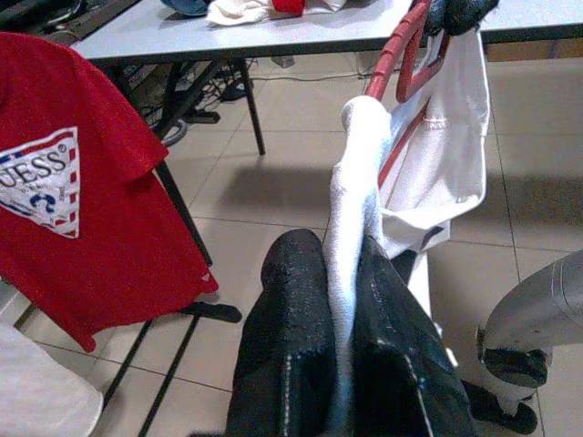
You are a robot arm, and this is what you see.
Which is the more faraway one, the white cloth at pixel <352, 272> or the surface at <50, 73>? the surface at <50, 73>
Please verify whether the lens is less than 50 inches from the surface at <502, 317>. yes
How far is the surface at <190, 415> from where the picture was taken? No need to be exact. about 37 inches
